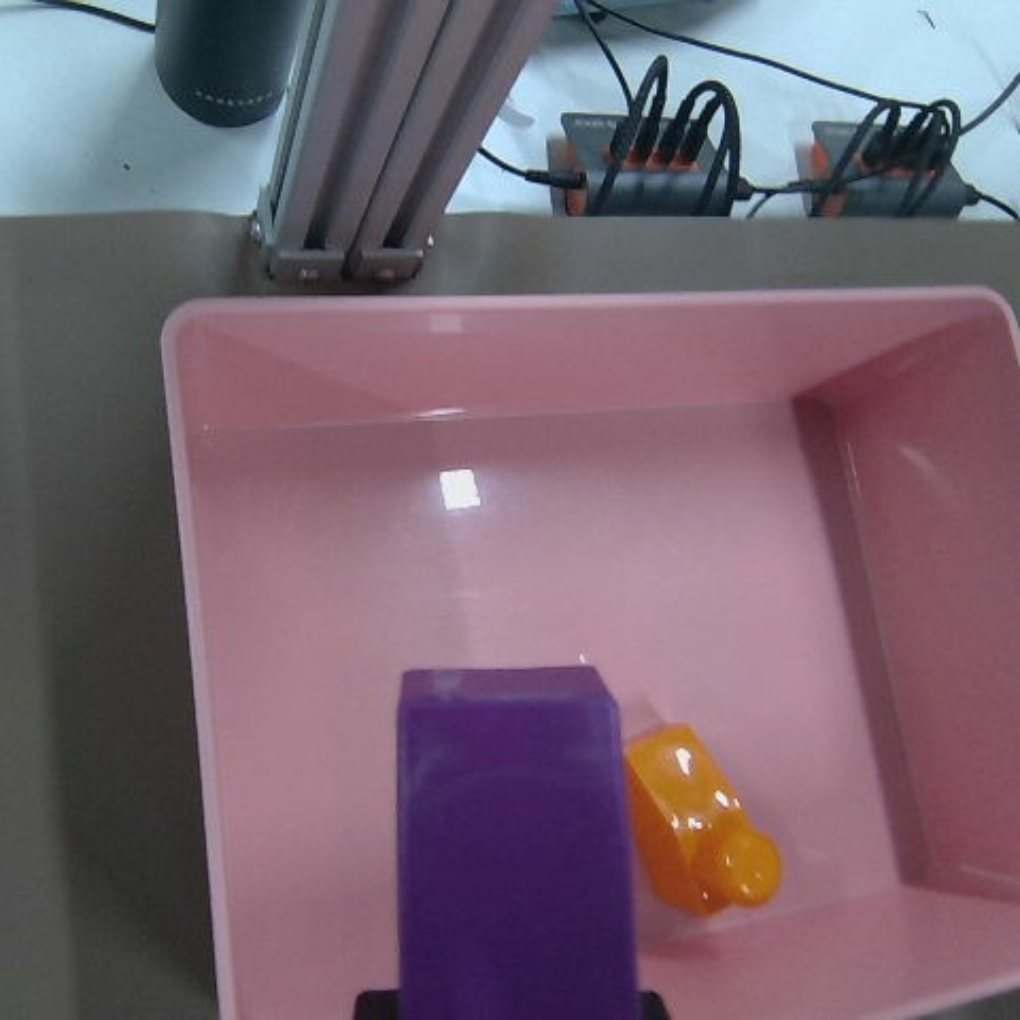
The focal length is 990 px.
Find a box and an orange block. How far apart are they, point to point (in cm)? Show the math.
Box: at (772, 508), depth ≈ 45.3 cm
Orange block: at (710, 861), depth ≈ 36.1 cm
Offset in the image plane ≈ 14.0 cm
Depth offset = 45.3 − 36.1 = 9.2 cm
Distance = √(offset in the image plane² + depth offset²) = √(14.0² + 9.2²) = 16.8 cm
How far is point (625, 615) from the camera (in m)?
0.42
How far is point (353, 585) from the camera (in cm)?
39.1
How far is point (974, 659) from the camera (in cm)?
40.9
